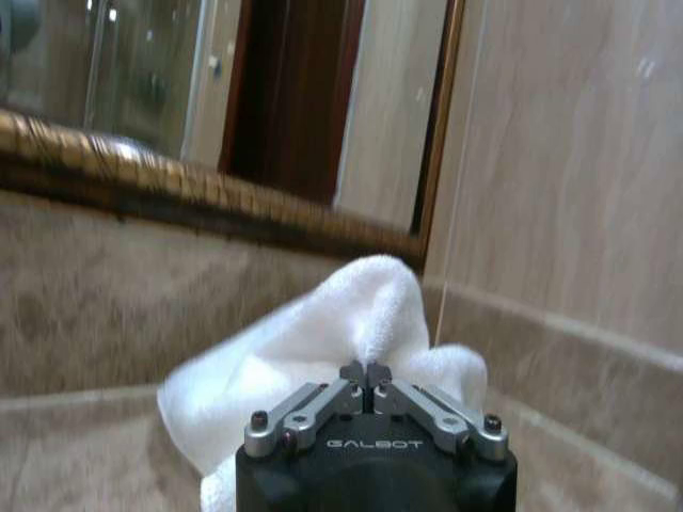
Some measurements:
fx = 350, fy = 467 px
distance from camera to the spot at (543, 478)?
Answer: 0.350 metres.
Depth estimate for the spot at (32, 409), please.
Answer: 0.263 metres.
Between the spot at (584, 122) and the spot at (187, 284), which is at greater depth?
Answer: The spot at (584, 122).
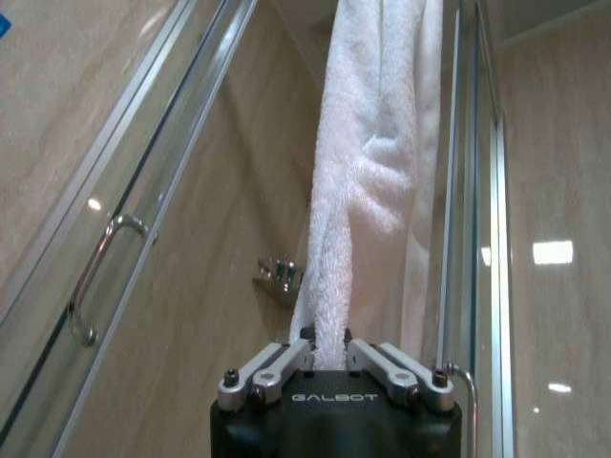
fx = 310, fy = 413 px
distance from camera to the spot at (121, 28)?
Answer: 0.920 metres.
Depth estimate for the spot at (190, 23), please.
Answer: 1.080 metres.
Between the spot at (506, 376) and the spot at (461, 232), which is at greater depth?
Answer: The spot at (506, 376).
